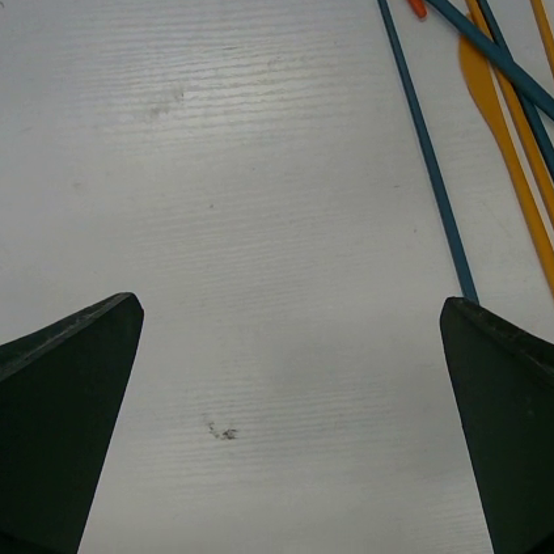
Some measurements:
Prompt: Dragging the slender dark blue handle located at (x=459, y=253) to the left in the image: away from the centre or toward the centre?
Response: toward the centre

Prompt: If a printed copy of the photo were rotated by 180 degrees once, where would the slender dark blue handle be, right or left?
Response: left

